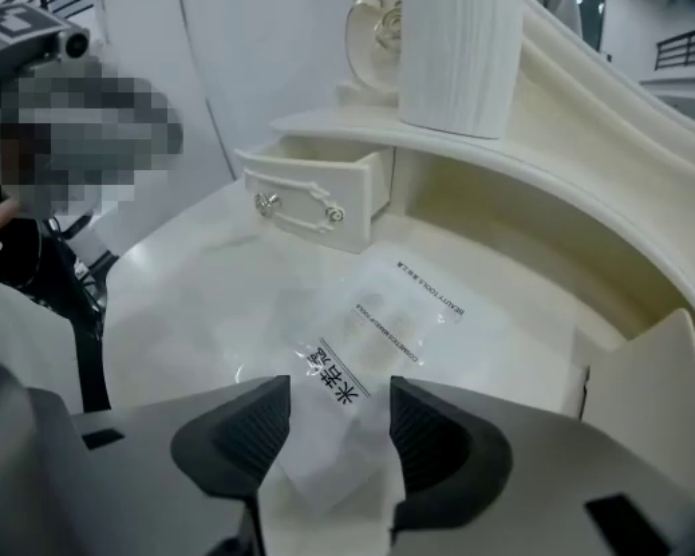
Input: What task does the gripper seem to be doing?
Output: It seems to be picking up or placing a clear plastic packet on a white dressing table.
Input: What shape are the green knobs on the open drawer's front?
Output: The knobs are silvery, not green; they're rose-shaped.
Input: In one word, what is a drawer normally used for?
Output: Storage
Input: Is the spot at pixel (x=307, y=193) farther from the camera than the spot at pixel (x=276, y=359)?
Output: Yes
